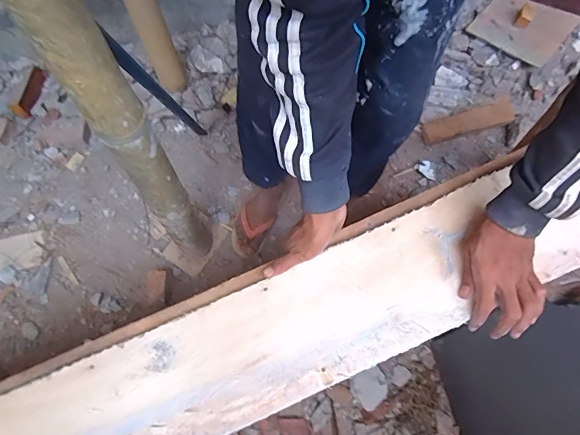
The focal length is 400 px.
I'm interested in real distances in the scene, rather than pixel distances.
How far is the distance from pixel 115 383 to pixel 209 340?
12.1 centimetres

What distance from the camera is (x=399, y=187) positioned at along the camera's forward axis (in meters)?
1.078

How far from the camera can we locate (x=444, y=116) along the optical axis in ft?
3.721

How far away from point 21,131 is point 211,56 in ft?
1.909

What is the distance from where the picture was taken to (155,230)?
101.8 cm

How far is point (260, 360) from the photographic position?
1.524 feet

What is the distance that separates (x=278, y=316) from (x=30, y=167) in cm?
92.5

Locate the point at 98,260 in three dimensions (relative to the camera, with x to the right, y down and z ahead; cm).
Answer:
(-48.0, 10.9, 98.6)

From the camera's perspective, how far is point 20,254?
38.04 inches

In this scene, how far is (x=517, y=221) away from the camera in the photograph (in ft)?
1.449

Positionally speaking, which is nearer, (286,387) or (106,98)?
(286,387)

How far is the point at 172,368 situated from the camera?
465mm

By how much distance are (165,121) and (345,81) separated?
2.821 feet

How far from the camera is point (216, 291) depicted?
51.7 centimetres

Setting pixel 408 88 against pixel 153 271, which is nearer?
pixel 408 88

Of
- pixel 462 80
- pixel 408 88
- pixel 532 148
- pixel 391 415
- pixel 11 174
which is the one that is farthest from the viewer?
pixel 462 80

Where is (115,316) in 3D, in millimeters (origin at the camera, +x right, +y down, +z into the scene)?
(-414, 235, 927)

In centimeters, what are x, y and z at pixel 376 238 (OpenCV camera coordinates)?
(11.0, 2.8, 51.7)

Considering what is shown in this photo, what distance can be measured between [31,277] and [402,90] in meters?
0.921

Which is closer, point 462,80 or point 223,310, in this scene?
point 223,310

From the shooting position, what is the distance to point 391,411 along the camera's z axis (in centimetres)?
84.4

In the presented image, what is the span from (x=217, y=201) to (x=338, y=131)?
2.263 feet

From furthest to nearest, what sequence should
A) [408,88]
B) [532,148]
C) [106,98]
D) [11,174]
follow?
[11,174] > [408,88] > [106,98] > [532,148]
